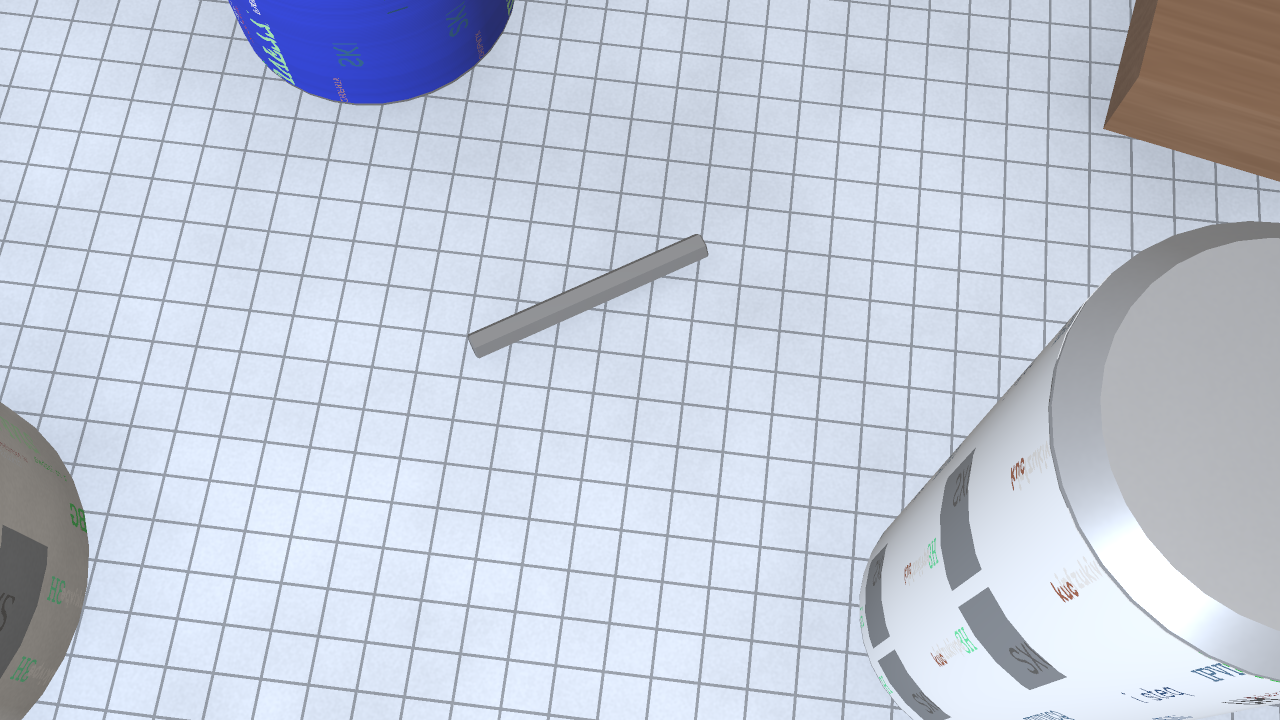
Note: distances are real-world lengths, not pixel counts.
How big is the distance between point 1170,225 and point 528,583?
164 millimetres

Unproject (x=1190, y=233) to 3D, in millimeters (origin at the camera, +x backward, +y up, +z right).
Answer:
(-153, 15, 64)

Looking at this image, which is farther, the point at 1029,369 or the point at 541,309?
the point at 541,309

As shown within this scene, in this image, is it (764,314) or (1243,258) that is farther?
(764,314)

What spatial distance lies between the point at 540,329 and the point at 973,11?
0.430 ft

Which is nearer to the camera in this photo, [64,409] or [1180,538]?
[1180,538]

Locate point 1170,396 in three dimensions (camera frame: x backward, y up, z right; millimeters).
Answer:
(-142, -4, 57)

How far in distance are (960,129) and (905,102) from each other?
1.4 centimetres

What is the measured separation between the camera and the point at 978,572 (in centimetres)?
17.9

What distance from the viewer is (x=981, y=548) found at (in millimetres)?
175

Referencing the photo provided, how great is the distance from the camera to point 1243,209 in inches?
11.78

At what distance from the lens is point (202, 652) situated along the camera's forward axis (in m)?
0.263

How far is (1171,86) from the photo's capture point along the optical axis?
28.4 cm

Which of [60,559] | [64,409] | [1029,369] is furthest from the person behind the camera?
[64,409]

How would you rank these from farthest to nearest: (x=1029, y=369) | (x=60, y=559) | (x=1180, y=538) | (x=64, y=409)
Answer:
(x=64, y=409) → (x=60, y=559) → (x=1029, y=369) → (x=1180, y=538)

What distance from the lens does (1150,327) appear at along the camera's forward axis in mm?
145

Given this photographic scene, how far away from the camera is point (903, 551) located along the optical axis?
22.3cm

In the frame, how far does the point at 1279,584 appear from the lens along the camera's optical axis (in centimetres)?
13.6

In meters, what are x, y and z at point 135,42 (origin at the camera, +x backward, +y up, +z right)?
(-0.310, 0.075, -0.119)

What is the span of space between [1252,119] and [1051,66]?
47mm

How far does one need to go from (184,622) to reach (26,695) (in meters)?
0.031

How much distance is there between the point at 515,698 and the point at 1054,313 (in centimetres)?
14.2

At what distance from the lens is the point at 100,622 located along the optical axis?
0.870ft
